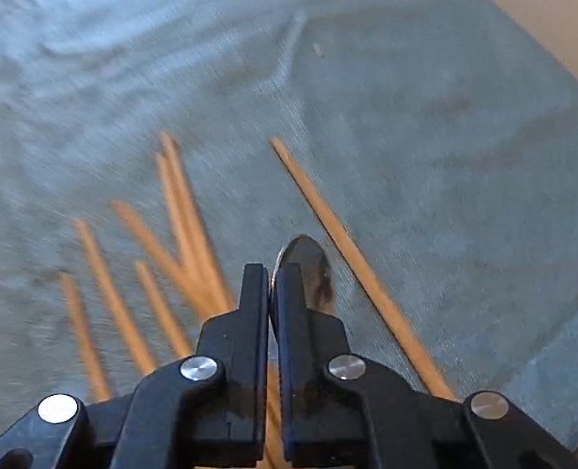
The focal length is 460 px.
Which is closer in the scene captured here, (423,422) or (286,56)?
(423,422)

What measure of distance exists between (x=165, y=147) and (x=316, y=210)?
0.302 ft

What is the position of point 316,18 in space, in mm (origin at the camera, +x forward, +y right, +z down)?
(313, 22, -162)

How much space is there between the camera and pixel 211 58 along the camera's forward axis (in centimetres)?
28.5

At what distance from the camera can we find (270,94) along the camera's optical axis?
0.883ft

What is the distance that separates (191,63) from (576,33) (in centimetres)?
38.6

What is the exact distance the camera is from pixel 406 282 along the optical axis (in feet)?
0.692

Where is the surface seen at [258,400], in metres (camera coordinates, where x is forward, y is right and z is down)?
(0.081, -0.005, 0.031)

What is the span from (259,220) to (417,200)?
0.084 meters

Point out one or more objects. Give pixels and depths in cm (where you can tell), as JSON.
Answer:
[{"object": "metal spoon", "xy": [308, 265]}, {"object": "blue-grey towel", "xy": [129, 79], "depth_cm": 27.2}]

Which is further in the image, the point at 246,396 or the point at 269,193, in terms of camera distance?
the point at 269,193

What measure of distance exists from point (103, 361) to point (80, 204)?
3.40 inches

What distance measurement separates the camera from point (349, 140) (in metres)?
0.253

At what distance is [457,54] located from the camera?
0.301m

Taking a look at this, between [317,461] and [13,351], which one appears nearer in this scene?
[317,461]

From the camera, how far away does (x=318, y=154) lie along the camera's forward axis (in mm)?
247

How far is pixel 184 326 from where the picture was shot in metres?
0.194

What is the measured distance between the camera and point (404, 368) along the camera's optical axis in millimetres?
190
